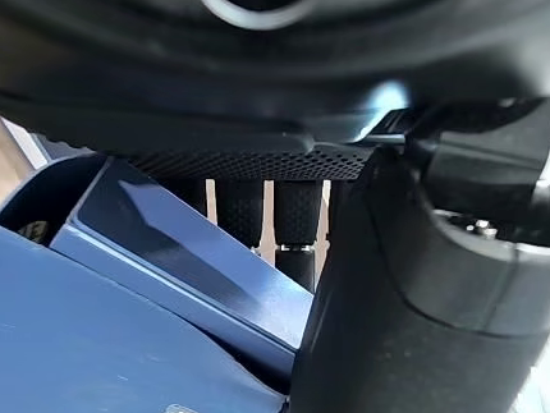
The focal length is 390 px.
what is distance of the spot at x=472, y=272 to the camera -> I'd say 0.053 meters.
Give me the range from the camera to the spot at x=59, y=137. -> 0.067 meters.
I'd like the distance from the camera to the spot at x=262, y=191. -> 0.147 meters from the camera.
